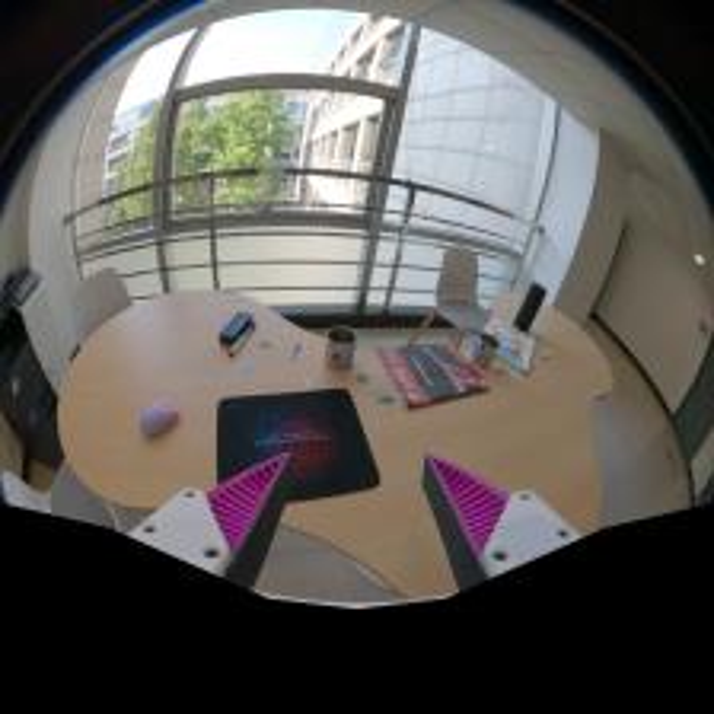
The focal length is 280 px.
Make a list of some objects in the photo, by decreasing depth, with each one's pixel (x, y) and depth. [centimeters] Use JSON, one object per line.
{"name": "white chair", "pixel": [457, 282], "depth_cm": 170.2}
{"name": "black cylindrical speaker", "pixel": [533, 298], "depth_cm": 92.8}
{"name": "metal mug", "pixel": [486, 349], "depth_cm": 74.4}
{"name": "dark blue case", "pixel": [240, 320], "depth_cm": 72.1}
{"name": "red black magazine", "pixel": [425, 374], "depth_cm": 71.4}
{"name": "metal mug", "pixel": [339, 342], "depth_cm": 68.7}
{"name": "black mouse pad", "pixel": [323, 435], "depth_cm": 53.1}
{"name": "pink purple computer mouse", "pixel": [157, 419], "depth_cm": 44.0}

